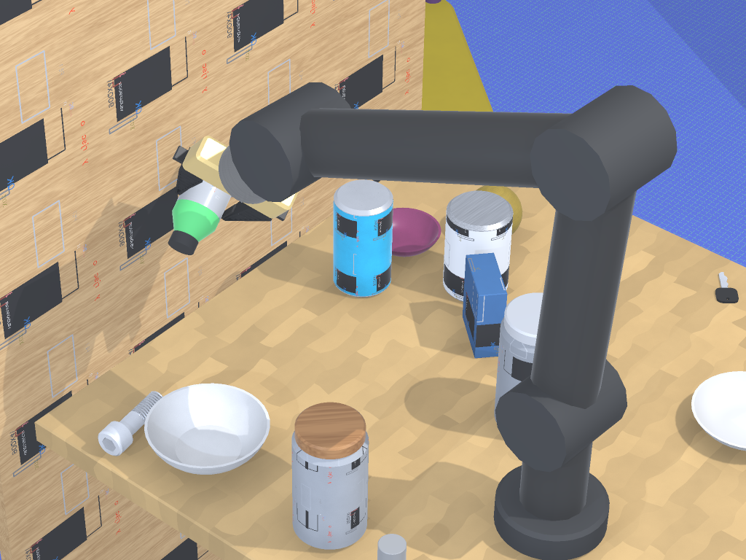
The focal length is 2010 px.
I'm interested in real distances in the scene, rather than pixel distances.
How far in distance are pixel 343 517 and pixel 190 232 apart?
0.39 m

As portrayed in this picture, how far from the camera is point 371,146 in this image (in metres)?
1.82

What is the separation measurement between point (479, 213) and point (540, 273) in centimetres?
13.9

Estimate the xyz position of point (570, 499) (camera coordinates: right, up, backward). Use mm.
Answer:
(191, -212, -1934)

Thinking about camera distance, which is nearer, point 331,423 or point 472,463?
point 331,423

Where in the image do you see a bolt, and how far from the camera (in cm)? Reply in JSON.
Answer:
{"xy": [128, 426], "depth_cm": 206.2}

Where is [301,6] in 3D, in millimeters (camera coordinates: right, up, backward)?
(-81, 309, -2270)

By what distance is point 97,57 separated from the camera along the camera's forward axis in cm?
202.8

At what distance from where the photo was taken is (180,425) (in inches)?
82.10

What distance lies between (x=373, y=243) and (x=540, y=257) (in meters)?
0.23

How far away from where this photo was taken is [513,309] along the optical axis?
202.9 centimetres

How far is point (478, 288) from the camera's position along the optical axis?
2.14 m

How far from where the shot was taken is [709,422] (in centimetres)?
210.4

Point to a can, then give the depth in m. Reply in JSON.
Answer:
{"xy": [362, 238], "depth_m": 2.213}

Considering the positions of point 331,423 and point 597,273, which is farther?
point 331,423

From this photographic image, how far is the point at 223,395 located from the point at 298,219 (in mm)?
407

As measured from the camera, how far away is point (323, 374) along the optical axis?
2165 mm

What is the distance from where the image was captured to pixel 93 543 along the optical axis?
238.6 cm

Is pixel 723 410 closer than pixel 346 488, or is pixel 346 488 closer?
pixel 346 488
